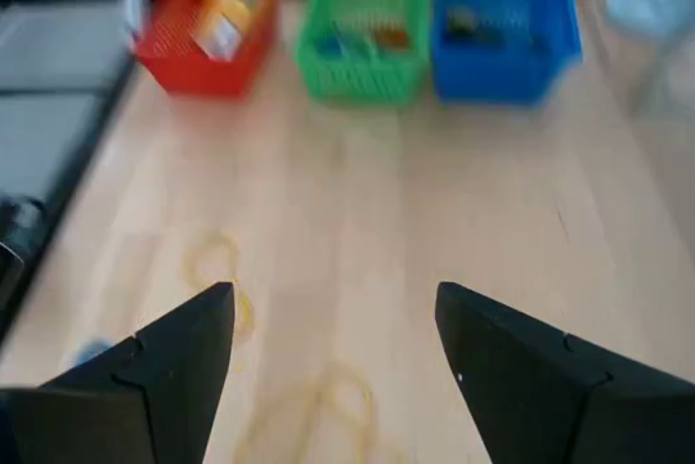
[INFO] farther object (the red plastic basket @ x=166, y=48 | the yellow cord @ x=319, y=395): The red plastic basket.
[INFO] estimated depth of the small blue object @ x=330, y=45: 16.4 inches.
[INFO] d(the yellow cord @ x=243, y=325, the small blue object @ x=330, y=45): 11.4 inches.
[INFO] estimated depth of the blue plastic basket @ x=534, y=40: 16.0 inches.
